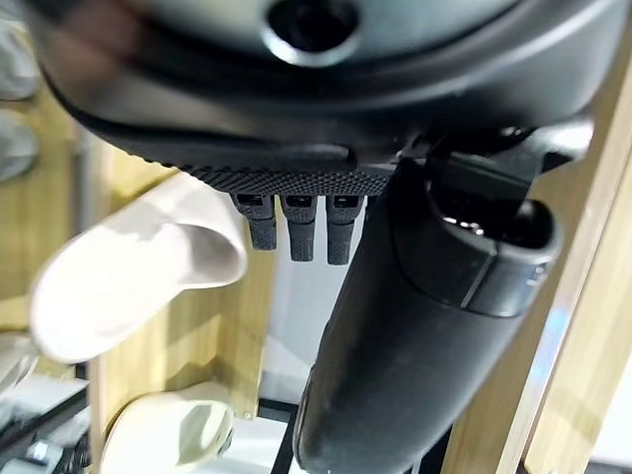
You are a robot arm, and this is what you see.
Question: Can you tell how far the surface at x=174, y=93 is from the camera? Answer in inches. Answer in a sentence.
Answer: The estimated depth of the surface at x=174, y=93 from the camera is 1.9 in.

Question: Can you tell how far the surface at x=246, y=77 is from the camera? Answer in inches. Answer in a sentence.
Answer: The estimated depth of the surface at x=246, y=77 from the camera is 1.8 in.

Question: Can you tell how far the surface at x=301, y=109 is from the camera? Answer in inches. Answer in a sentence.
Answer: The estimated depth of the surface at x=301, y=109 from the camera is 1.9 in.

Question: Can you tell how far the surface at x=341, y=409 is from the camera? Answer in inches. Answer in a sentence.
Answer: The estimated depth of the surface at x=341, y=409 from the camera is 2.9 in.

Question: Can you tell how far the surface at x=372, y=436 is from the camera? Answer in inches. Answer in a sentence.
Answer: The estimated depth of the surface at x=372, y=436 from the camera is 2.9 in.

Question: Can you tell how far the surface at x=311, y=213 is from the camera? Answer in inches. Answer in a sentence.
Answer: The estimated depth of the surface at x=311, y=213 from the camera is 5.7 in.

